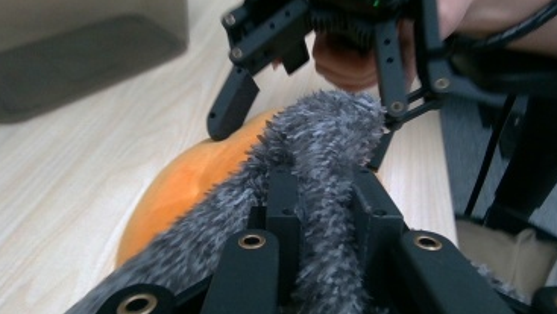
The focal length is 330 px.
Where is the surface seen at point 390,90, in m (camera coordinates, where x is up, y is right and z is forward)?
(0.031, 0.052, 0.151)

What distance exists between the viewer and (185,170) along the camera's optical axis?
0.498 ft

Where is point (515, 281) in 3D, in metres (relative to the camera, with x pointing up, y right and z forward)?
(-0.119, 0.227, 0.302)

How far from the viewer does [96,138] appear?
10.79 inches

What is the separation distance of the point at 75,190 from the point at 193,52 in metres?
0.196

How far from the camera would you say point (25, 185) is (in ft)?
0.787

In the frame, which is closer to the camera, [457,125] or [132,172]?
[132,172]

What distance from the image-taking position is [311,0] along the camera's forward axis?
0.176 metres

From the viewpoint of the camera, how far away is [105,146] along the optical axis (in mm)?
269

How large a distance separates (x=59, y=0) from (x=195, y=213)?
0.267 m

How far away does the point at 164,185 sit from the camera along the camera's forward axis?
148 millimetres

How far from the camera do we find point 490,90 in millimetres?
286

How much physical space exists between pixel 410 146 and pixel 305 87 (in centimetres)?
11.8

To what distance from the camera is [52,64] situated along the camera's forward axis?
0.288 m

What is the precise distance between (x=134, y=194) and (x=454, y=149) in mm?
1243

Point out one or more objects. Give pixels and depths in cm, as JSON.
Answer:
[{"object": "grey fuzzy cloth", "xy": [325, 137], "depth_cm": 10.1}]

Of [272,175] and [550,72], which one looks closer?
[272,175]

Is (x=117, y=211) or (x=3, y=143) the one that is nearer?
(x=117, y=211)
